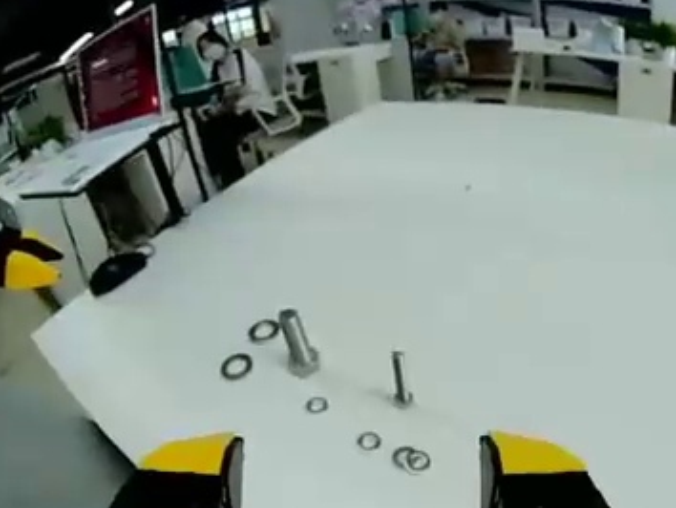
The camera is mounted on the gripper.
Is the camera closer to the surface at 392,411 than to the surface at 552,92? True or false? True.
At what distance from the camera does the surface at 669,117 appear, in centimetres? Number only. 194.4
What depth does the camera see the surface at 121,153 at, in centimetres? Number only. 63.7
